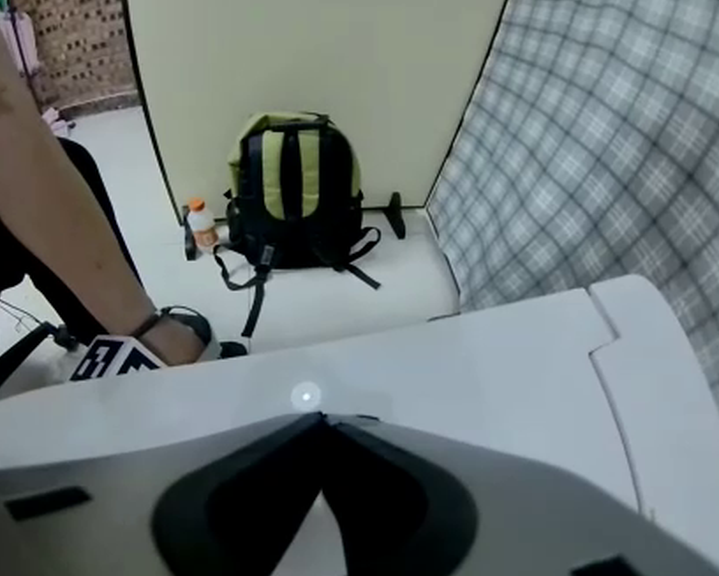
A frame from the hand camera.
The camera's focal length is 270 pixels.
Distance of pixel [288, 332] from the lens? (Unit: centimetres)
Around 63.4 cm.

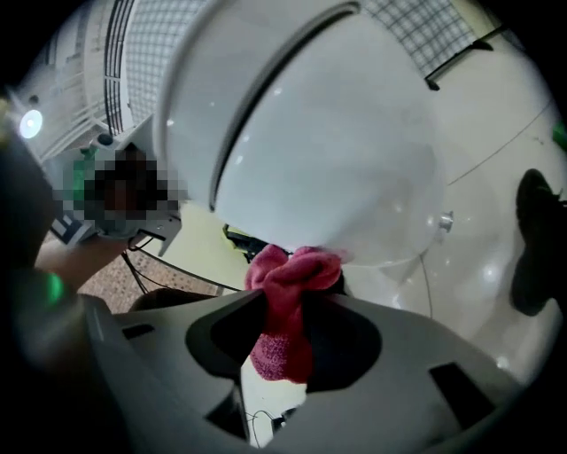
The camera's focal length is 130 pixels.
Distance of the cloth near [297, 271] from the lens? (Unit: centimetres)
Around 9.8 cm.

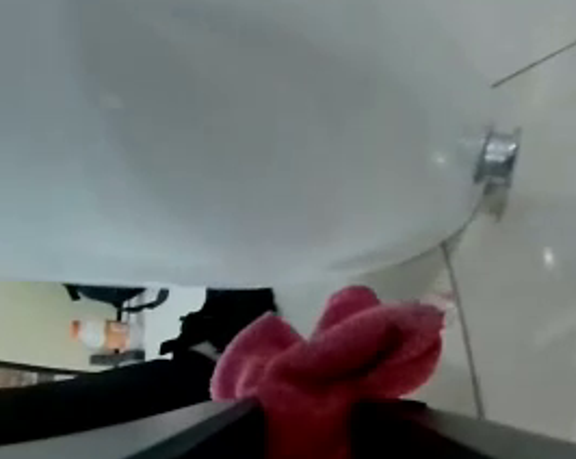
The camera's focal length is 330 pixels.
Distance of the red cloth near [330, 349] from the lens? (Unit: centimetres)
Around 9.6 cm.

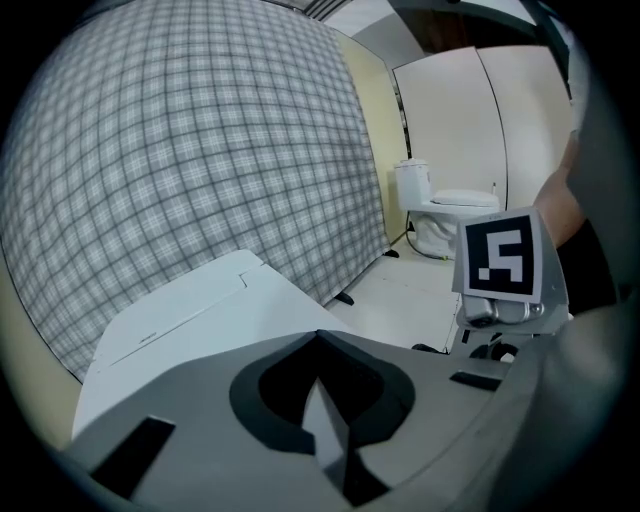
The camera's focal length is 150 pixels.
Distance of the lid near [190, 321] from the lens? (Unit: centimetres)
Around 14.7 cm.

